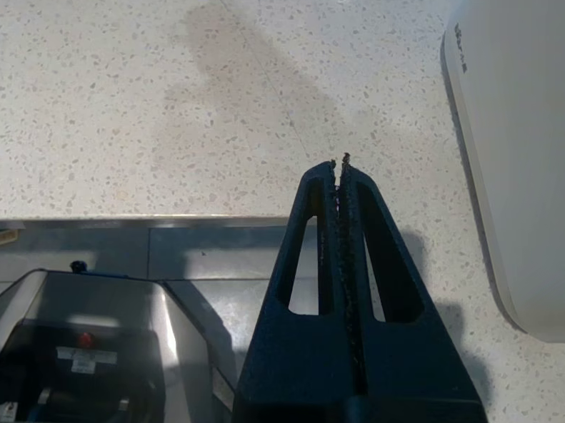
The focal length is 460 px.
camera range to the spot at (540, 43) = 22.8 centimetres
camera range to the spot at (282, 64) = 34.4 centimetres
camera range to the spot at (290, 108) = 33.7 centimetres
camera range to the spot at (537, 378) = 30.7 centimetres
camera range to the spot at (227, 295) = 109.2 centimetres
